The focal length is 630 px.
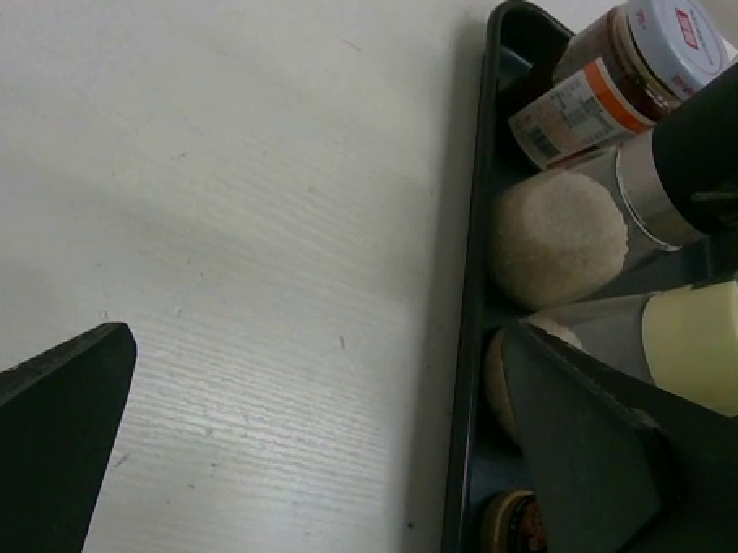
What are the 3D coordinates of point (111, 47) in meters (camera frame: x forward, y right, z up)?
(0.228, -0.096, 0.085)

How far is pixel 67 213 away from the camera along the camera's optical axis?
0.658ft

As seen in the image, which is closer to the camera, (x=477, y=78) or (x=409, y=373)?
(x=409, y=373)

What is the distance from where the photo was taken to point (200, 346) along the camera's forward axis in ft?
0.699

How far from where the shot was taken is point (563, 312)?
0.900 ft

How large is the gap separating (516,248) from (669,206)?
68 millimetres

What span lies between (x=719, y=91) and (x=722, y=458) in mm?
190

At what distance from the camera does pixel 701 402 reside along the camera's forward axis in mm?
218

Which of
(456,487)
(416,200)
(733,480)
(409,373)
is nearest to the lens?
(733,480)

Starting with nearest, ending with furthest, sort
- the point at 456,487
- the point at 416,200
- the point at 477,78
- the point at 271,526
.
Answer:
the point at 271,526, the point at 456,487, the point at 416,200, the point at 477,78

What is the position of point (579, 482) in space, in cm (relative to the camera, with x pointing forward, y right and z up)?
(10.6, 3.5, -3.4)

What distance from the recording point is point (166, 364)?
204mm

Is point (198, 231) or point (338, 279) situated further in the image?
point (338, 279)

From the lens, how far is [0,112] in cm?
19.8

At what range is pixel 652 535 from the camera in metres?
0.082

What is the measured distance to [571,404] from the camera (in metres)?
0.109

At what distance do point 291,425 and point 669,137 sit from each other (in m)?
0.173

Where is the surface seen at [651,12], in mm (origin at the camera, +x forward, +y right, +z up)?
(280, 123, 116)

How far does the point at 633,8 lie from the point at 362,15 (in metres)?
0.126

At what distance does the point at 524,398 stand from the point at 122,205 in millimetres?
149

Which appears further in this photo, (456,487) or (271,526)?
(456,487)

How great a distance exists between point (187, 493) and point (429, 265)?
144mm

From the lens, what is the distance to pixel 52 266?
0.193 meters
